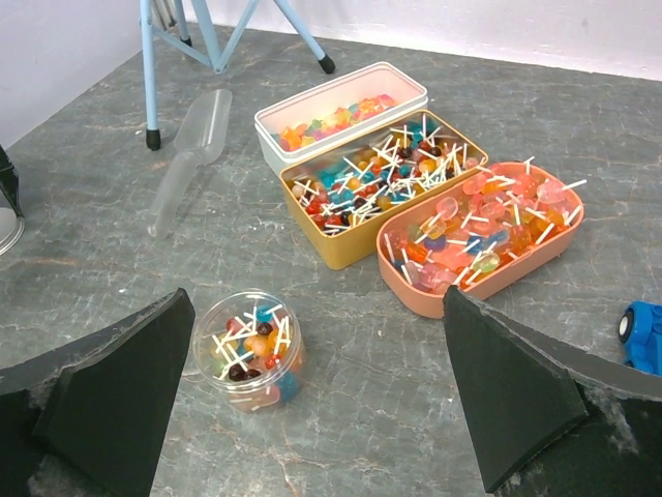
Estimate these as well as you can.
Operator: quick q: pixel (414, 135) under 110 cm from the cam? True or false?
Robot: true
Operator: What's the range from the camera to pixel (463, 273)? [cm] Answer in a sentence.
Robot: The estimated depth of pixel (463, 273) from the camera is 36.9 cm.
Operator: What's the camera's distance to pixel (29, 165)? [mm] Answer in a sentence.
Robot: Pixel (29, 165) has a depth from the camera of 624 mm.
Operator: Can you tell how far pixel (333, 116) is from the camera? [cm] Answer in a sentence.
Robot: Measured from the camera, pixel (333, 116) is 57.5 cm away.
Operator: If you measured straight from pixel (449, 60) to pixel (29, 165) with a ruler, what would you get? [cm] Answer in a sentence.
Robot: The 3D distance between pixel (449, 60) and pixel (29, 165) comes to 62.9 cm.
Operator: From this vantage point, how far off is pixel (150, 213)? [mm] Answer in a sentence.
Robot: Looking through the camera, pixel (150, 213) is about 522 mm away.
